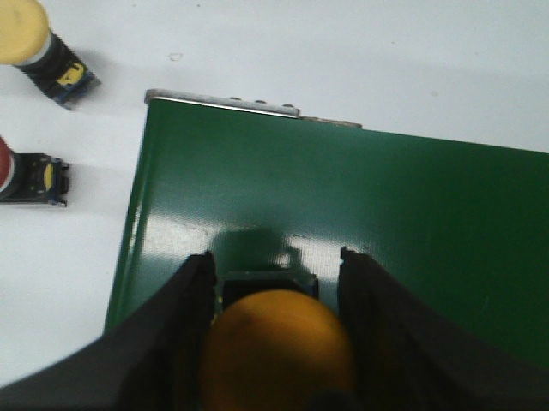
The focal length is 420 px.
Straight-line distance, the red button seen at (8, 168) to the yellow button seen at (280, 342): 17.3 cm.
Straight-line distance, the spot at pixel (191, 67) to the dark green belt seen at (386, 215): 16.8 cm.
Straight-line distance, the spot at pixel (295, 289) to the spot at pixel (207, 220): 8.6 cm.
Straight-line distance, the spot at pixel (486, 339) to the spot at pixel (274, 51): 21.6 cm.
